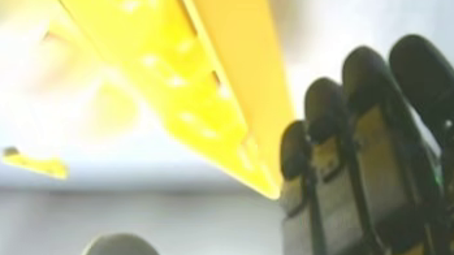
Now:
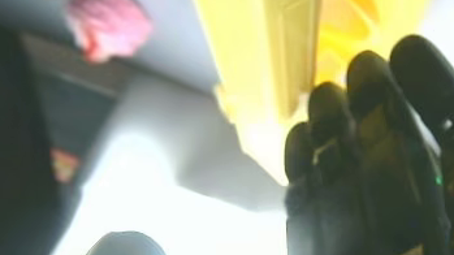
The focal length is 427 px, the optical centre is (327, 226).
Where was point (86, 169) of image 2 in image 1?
out of view
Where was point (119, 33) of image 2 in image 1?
out of view
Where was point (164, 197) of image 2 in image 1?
out of view
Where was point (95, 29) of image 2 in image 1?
out of view
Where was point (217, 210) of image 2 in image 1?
out of view
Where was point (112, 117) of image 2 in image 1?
out of view
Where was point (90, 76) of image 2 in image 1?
out of view
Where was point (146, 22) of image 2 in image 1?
out of view
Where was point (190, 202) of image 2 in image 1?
out of view
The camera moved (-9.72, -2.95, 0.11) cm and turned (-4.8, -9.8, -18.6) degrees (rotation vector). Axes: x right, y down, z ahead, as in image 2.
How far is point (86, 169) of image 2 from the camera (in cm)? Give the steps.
In image 1: out of view, so can't triangulate
Depth ≈ 51.8 cm
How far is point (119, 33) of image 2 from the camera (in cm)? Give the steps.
In image 1: out of view, so can't triangulate
Depth ≈ 38.3 cm
